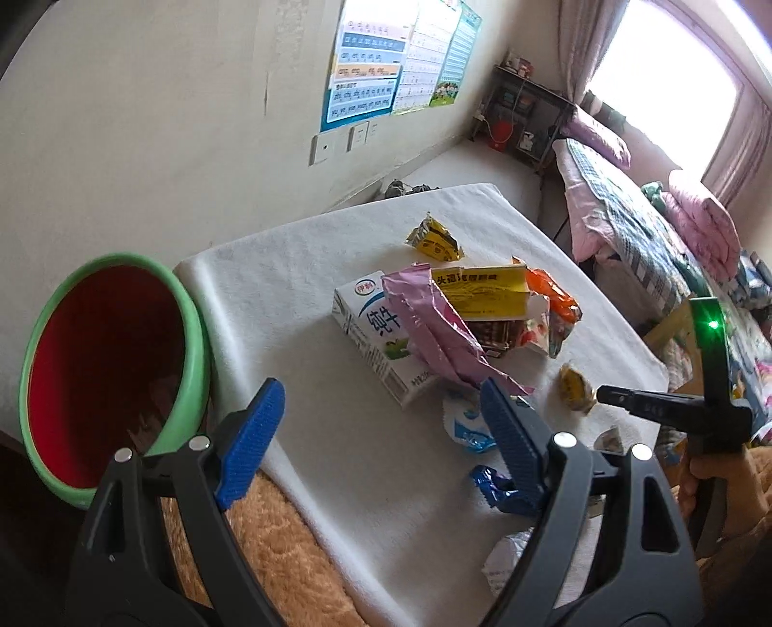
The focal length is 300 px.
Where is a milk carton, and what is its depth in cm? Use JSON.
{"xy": [371, 332], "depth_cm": 23.2}
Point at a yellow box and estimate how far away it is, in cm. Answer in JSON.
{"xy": [482, 289], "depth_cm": 26.4}
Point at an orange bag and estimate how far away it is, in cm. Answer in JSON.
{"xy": [554, 299], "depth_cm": 29.7}
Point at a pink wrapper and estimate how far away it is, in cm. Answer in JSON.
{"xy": [434, 328], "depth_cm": 20.3}
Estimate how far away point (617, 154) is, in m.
1.485
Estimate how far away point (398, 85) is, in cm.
83.7
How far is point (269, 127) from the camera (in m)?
0.519
